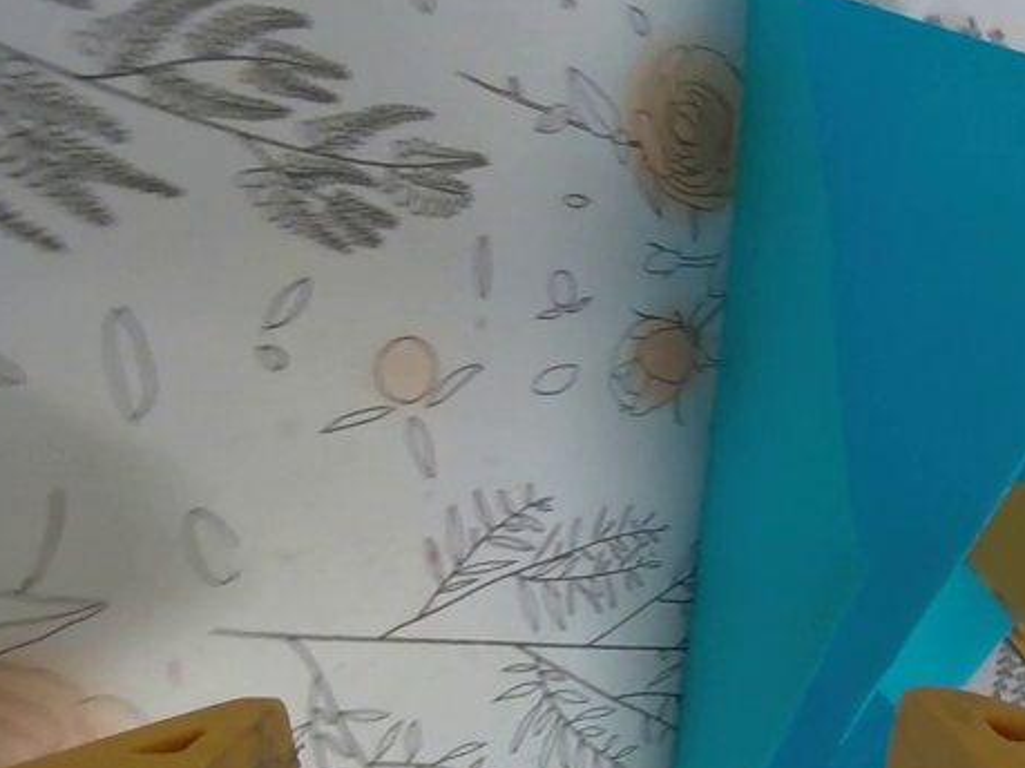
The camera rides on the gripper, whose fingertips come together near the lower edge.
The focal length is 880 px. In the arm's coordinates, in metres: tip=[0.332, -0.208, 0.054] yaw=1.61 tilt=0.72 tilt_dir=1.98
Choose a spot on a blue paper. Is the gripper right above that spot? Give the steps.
Blue paper: pixel (956, 202)
Where the gripper would land: (398, 607)
Error right in the image ≈ 0.068 m
Error up in the image ≈ 0.055 m
Image right, in the arm's axes = (cos(yaw), sin(yaw)) = (cos(1.61), sin(1.61)) = (-0.039, 0.999)
Image up, in the arm's axes = (-sin(yaw), cos(yaw)) = (-0.999, -0.039)
Move = error right · image right + error up · image up = 0.068 · (-0.039, 0.999) + 0.055 · (-0.999, -0.039) = (-0.058, 0.066) m
Target = tip + move = (0.332, -0.208) + (-0.058, 0.066) = (0.274, -0.142) m
Distance to move = √((-0.058)² + 0.066²) = 0.088 m
Lined up (within 0.02 m)? 0.088 ≥ 0.02, so no
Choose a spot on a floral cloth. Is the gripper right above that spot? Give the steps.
Floral cloth: pixel (298, 242)
Where the gripper would land: (398, 607)
Error right in the image ≈ -0.010 m
Error up in the image ≈ 0.052 m
Image right, in the arm's axes = (cos(yaw), sin(yaw)) = (cos(1.61), sin(1.61)) = (-0.039, 0.999)
Image up, in the arm's axes = (-sin(yaw), cos(yaw)) = (-0.999, -0.039)
Move = error right · image right + error up · image up = -0.010 · (-0.039, 0.999) + 0.052 · (-0.999, -0.039) = (-0.052, -0.012) m
Target = tip + move = (0.332, -0.208) + (-0.052, -0.012) = (0.280, -0.220) m
Distance to move = √((-0.052)² + (-0.012)²) = 0.053 m
Lined up (within 0.02 m)? 0.053 ≥ 0.02, so no
